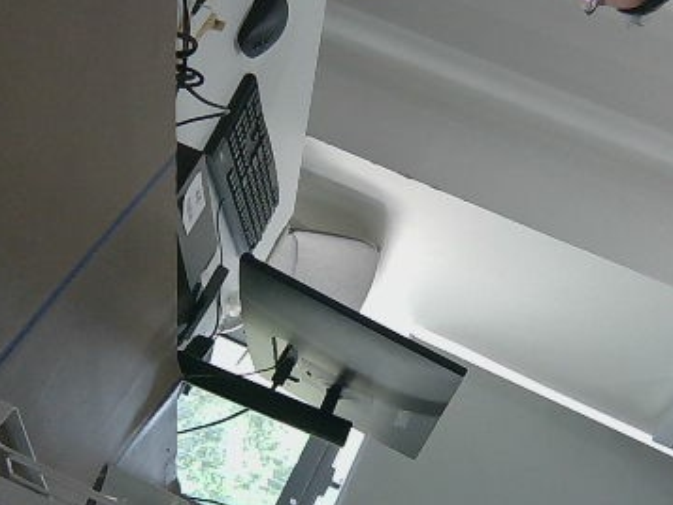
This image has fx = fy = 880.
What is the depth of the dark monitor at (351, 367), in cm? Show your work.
Physical size ≈ 31.1 cm
Edge pixels: (242, 309), (440, 414)
Size in pixels = √((440 − 242)² + (414 − 309)²) = 224 px
Distance = focal length × physical size ÷ size in pixels = 880 × 31.1 ÷ 224 = 122.2 cm
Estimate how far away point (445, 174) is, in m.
2.468
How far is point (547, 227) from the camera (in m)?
2.415
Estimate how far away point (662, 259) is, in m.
2.397
